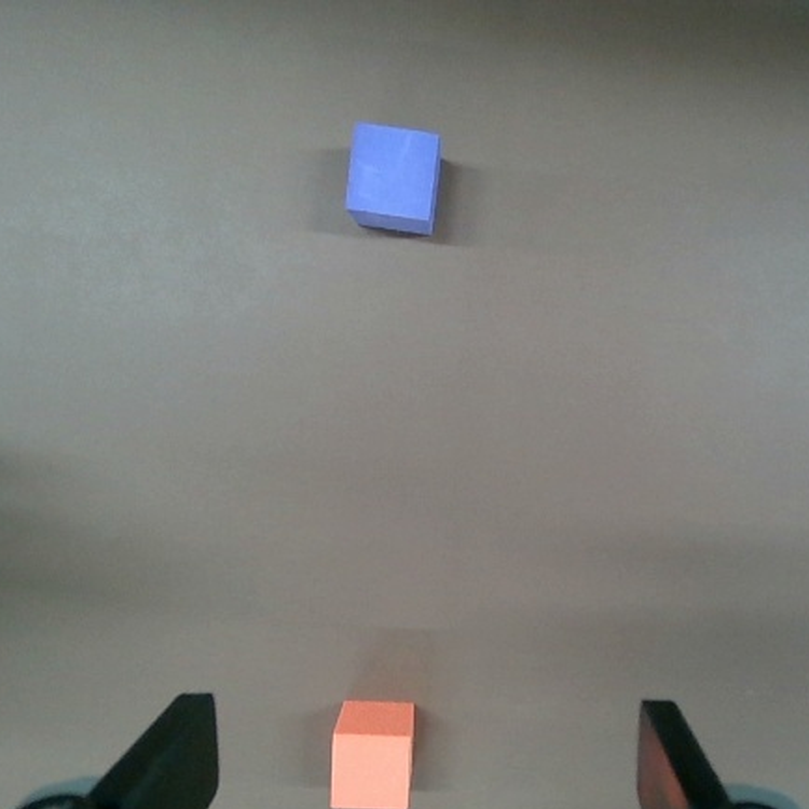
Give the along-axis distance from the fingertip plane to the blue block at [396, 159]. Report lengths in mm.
368 millimetres

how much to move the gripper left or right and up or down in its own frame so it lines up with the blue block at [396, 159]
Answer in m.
Left by 0.046 metres and up by 0.222 metres

